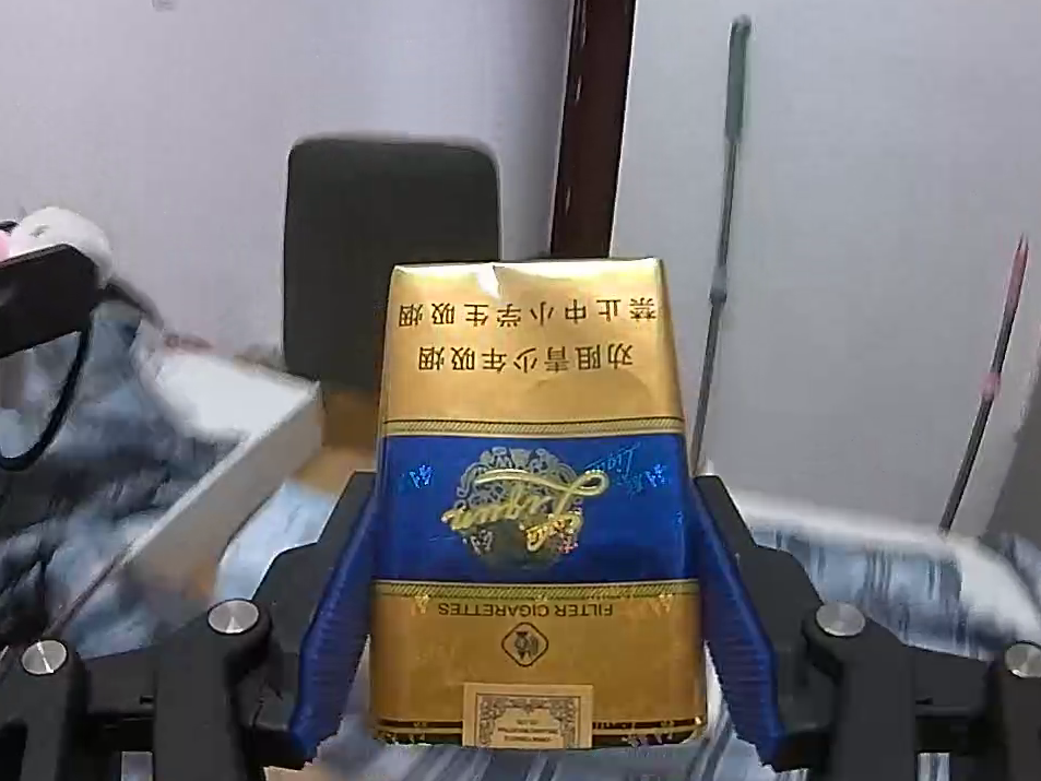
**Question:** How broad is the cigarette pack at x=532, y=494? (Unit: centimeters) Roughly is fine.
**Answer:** Best guess: 5 cm.

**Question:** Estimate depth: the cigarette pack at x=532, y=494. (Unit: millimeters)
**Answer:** The camera is 106 mm from the cigarette pack at x=532, y=494.

